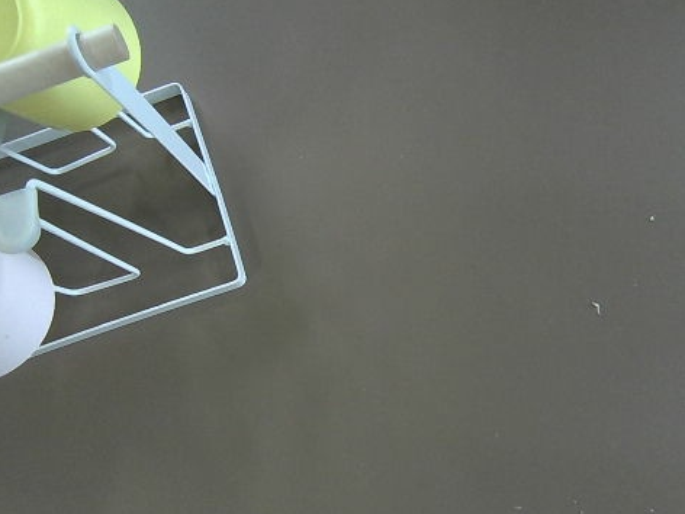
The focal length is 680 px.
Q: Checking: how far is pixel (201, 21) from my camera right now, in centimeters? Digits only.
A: 44.5
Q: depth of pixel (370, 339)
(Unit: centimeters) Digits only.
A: 40.0
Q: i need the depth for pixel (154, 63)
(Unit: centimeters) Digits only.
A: 44.2
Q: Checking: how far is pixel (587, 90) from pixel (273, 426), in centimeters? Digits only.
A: 27.9
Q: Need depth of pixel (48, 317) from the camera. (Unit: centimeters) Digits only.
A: 33.7
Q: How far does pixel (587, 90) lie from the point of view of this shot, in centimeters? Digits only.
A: 41.6
